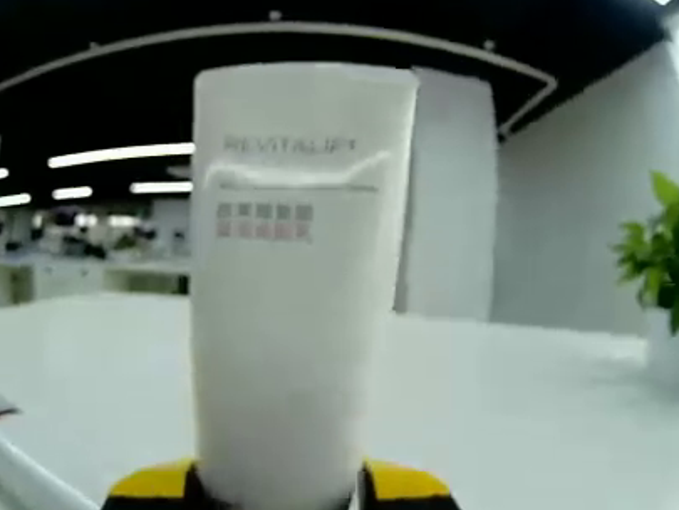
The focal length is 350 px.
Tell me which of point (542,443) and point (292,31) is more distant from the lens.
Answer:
Point (292,31).
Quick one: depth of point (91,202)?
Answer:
4.180 m.
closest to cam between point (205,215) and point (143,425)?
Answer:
Point (205,215).
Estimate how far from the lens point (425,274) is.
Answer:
2.593 m.
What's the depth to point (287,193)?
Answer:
0.073 m.
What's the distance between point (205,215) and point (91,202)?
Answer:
5.436 m.
